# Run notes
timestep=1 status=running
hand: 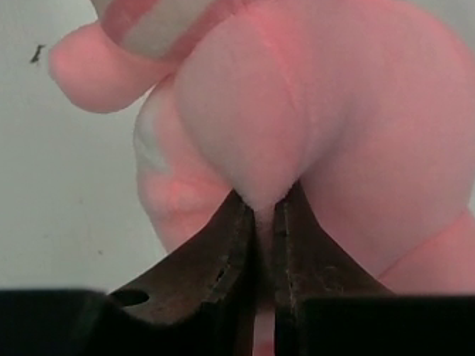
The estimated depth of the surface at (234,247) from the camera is 10 centimetres.
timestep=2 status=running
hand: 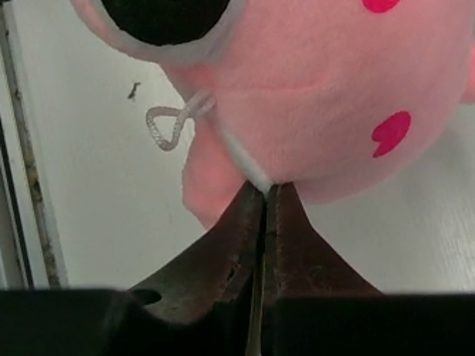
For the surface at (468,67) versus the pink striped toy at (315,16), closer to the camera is the pink striped toy at (315,16).
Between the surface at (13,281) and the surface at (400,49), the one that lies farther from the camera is the surface at (13,281).
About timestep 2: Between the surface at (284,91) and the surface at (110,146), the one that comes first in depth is the surface at (284,91).
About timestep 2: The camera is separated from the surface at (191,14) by 11 centimetres.
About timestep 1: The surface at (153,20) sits 13 centimetres from the camera.
